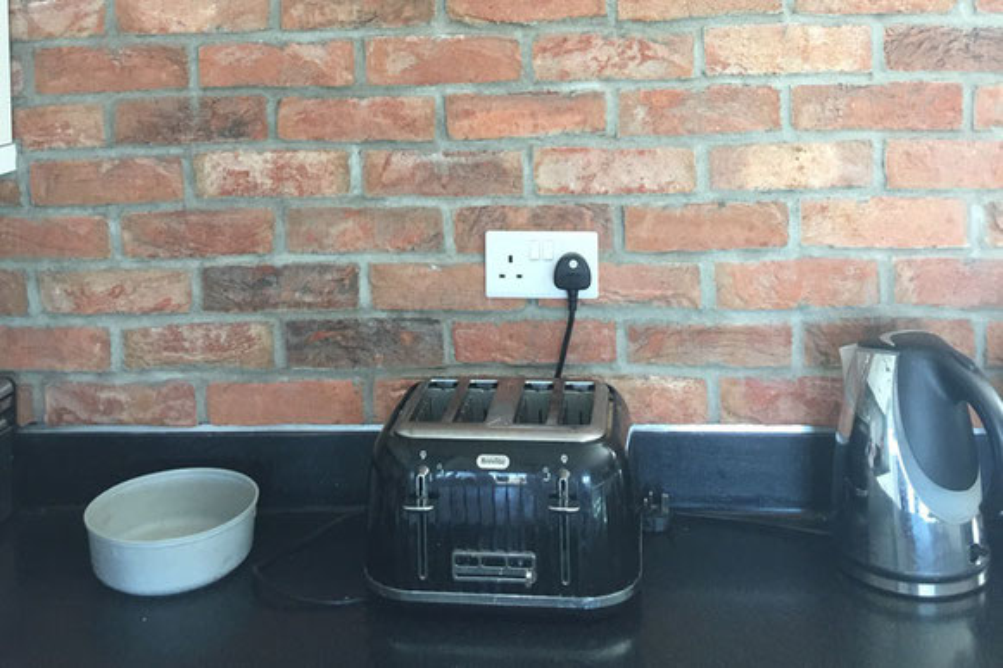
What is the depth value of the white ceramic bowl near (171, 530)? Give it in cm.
200.0 centimetres
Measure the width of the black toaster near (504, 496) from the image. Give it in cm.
27.9 centimetres
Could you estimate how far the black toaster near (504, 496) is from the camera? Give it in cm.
176.0 centimetres
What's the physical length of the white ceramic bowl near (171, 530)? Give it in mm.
200 millimetres
